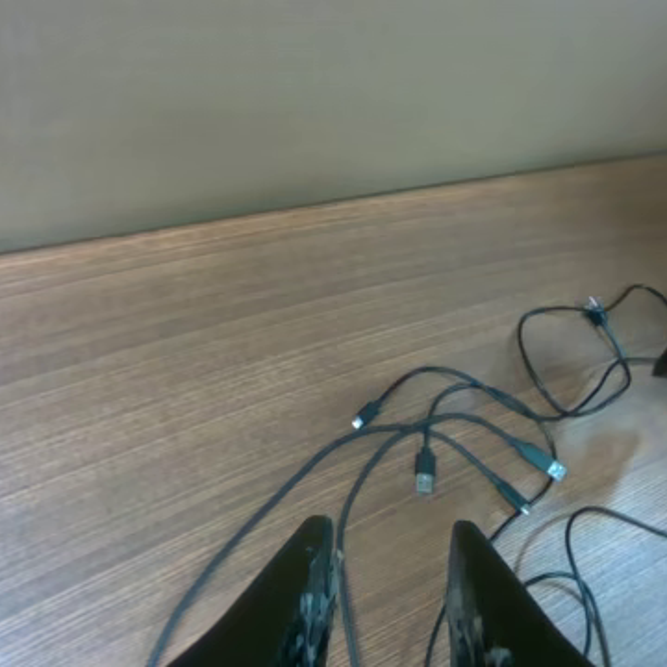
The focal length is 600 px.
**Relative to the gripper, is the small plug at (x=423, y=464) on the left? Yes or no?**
no

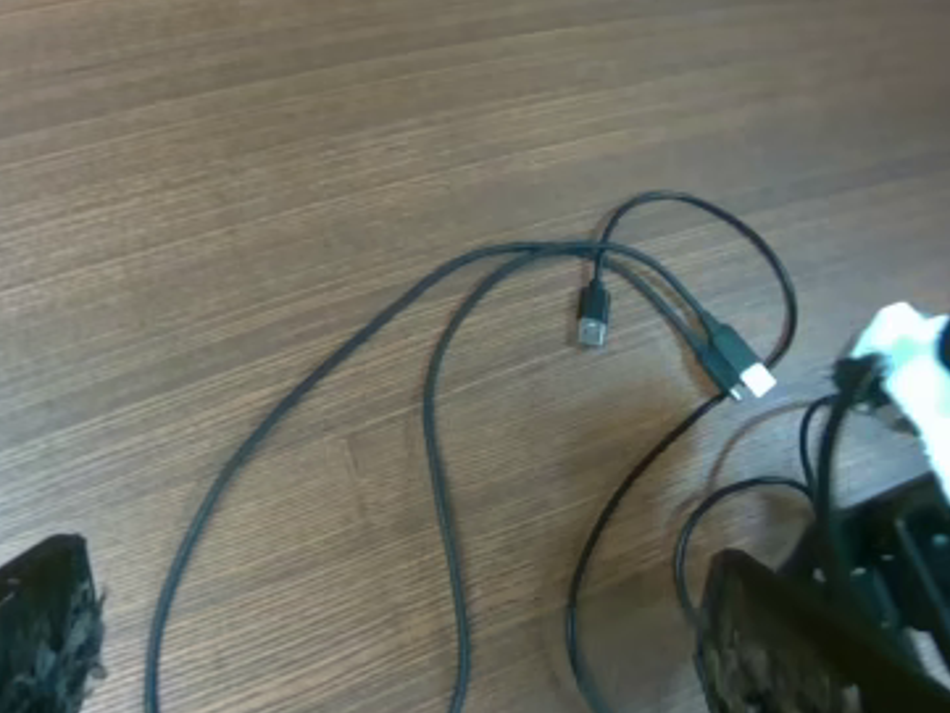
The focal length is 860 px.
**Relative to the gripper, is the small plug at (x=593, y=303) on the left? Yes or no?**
no

